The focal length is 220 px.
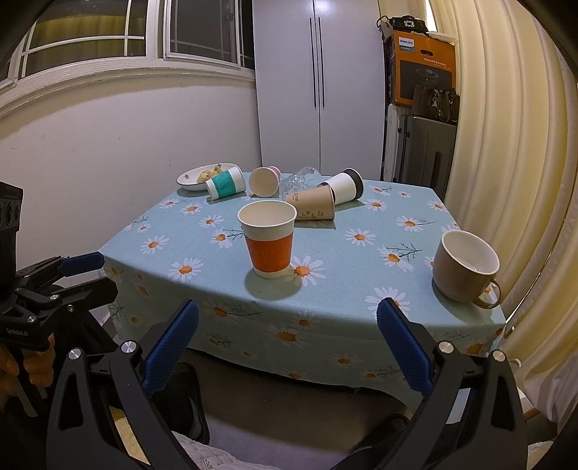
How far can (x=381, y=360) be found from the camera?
273mm

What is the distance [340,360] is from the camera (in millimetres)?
302

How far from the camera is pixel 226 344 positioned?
38.0cm

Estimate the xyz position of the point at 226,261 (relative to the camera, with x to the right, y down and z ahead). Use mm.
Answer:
(-95, 34, 346)

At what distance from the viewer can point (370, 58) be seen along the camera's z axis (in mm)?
1119

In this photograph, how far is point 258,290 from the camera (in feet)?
0.952

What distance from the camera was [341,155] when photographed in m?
1.624

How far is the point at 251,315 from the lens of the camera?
0.951ft

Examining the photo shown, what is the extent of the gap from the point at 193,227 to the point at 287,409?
52.3cm

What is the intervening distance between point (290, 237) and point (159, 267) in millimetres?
236

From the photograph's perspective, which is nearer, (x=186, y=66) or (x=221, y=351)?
(x=221, y=351)

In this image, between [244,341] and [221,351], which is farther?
[221,351]

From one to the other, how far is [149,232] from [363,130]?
5.205ft

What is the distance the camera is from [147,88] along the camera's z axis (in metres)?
0.628

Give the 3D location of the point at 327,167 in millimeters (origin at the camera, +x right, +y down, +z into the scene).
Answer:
(336, -591, 1713)

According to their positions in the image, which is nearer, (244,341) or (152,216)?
(244,341)

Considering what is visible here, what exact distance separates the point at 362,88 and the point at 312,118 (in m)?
0.463

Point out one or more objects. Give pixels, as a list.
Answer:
- glass (297, 182)
